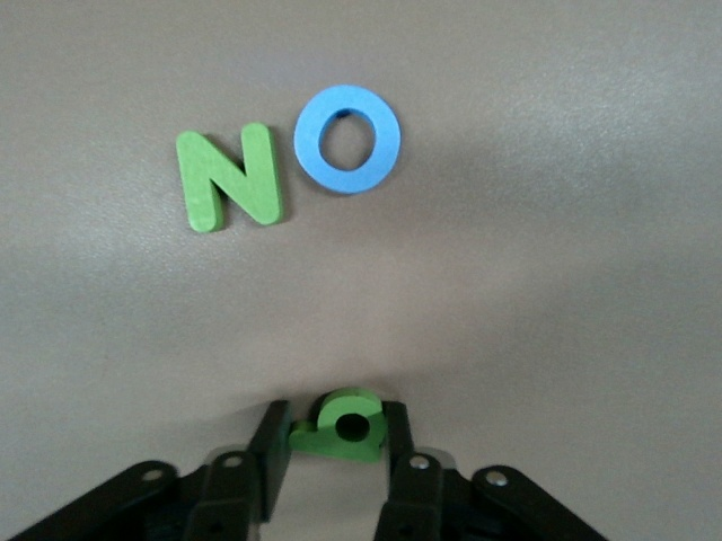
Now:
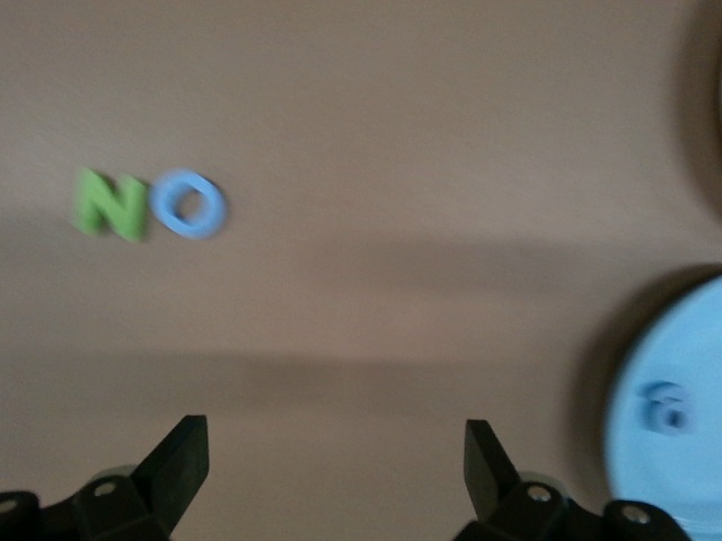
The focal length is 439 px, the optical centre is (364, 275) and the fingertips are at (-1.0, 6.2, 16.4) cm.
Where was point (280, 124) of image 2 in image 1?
out of view
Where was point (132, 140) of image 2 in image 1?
[244, 67]
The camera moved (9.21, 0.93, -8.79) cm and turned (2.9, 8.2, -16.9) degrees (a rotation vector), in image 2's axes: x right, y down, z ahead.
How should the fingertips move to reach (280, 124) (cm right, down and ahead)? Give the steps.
In image 1: out of view, so can't triangulate
Depth ≈ 23.3 cm
Right of the camera = (x - centre x) * depth / focal length = (280 - 364) * 23.3 / 439 = -4.5 cm
Down from the camera = (y - centre y) * depth / focal length = (124 - 275) * 23.3 / 439 = -8.0 cm
Offset = (right, down, depth) - fingertips = (-4.5, -8.0, 23.3) - (-1.0, 6.2, 16.4) = (-3.5, -14.2, 6.9) cm
Between the fingers? no
